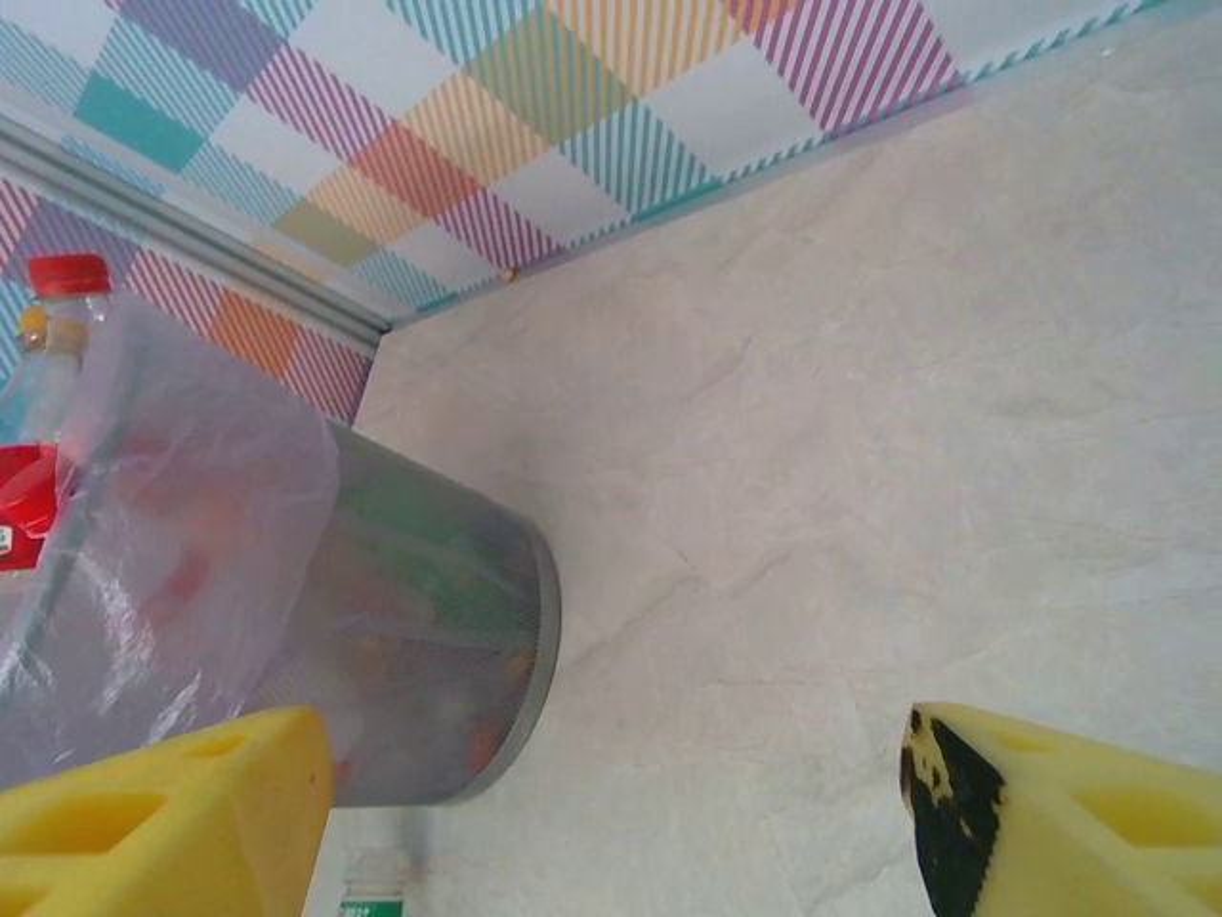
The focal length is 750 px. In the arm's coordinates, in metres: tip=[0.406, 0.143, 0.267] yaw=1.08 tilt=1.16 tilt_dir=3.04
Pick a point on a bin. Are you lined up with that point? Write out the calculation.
Bin: at (249, 558)
Where the gripper would land if lowered vertically: (1112, 851)
Offset right in the image ≈ -0.239 m
Offset up in the image ≈ 0.113 m
Image right, in the arm's axes = (cos(yaw), sin(yaw)) = (cos(1.08), sin(1.08)) = (0.471, 0.882)
Image up, in the arm's axes = (-sin(yaw), cos(yaw)) = (-0.882, 0.471)
Move = offset right · image right + offset up · image up = -0.239 · (0.471, 0.882) + 0.113 · (-0.882, 0.471) = (-0.212, -0.158) m
Goal = tip + move = (0.406, 0.143) + (-0.212, -0.158) = (0.194, -0.015) m
Distance to move = √((-0.212)² + (-0.158)²) = 0.264 m
Lined up (within 0.02 m)? 0.264 ≥ 0.02, so no
